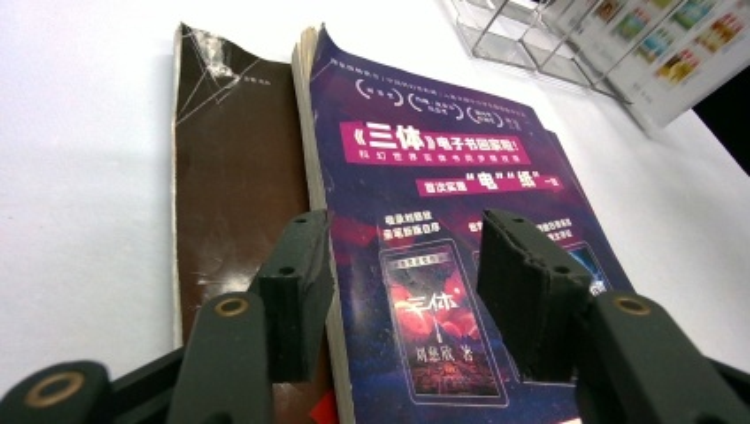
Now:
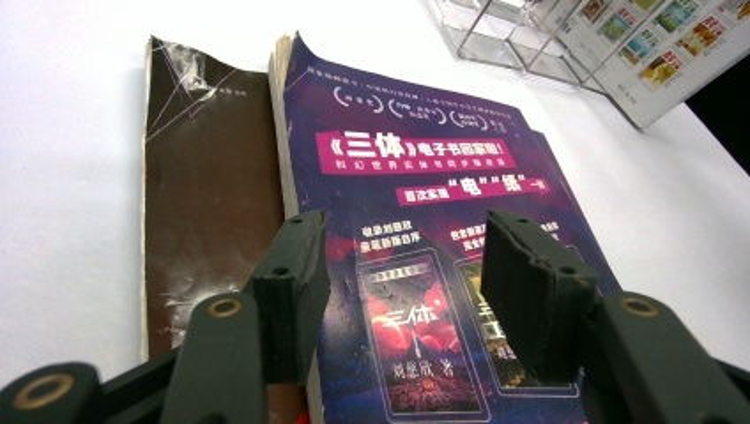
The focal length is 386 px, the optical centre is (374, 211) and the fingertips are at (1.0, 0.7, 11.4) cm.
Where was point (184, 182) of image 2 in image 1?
[212, 166]
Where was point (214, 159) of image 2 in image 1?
[241, 145]
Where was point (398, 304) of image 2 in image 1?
[420, 291]
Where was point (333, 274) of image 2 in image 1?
[357, 260]
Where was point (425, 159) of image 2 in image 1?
[443, 153]
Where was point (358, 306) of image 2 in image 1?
[382, 291]
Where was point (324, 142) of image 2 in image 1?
[348, 132]
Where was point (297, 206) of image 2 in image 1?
[323, 192]
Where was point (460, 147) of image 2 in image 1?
[477, 142]
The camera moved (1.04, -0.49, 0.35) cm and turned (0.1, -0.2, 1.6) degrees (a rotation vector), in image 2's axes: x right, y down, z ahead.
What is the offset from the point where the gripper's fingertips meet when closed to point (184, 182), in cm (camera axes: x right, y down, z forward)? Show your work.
In image 1: (212, 166)
Lens distortion: small
Corrected for the turn = (212, 166) rotated by (-0.1, 0.2, -1.6) degrees = (212, 171)
Disparity in x = 212 - 184 = 28 px
Pixels from centre = 212 - 374 = -162 px
Depth = (focal length * move right - pixels from centre * move ahead) / disparity = (386 * 1.04 - (-162) * 0.35) / 28 = (401.44 - (-56.7)) / 28 = 458.14 / 28 = 16.4 cm
Right of the camera = (x - centre x) * depth / focal length = (184 - 374) * 16.4 / 386 = -8.1 cm
Down from the camera = (y - centre y) * depth / focal length = (182 - 211) * 16.4 / 386 = -1.2 cm
Offset = (right, down, depth) - fingertips = (-8.1, -1.2, 16.4) - (1.0, 0.7, 11.4) = (-9.1, -1.9, 5.0) cm
Would the fingertips close on that exact spot? no
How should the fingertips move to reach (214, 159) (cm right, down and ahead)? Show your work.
In image 1: (241, 145)
Lens distortion: small
Corrected for the turn = (241, 145) rotated by (-0.1, 0.2, -1.6) degrees = (241, 149)
Disparity in x = 241 - 214 = 27 px
Pixels from centre = 241 - 374 = -133 px
Depth = (focal length * move right - pixels from centre * move ahead) / disparity = (386 * 1.04 - (-133) * 0.35) / 27 = (401.44 - (-46.55)) / 27 = 447.99 / 27 = 16.6 cm
Right of the camera = (x - centre x) * depth / focal length = (214 - 374) * 16.6 / 386 = -6.9 cm
Down from the camera = (y - centre y) * depth / focal length = (159 - 211) * 16.6 / 386 = -2.2 cm
Offset = (right, down, depth) - fingertips = (-6.9, -2.2, 16.6) - (1.0, 0.7, 11.4) = (-7.9, -2.9, 5.2) cm
Would the fingertips close on that exact spot? no
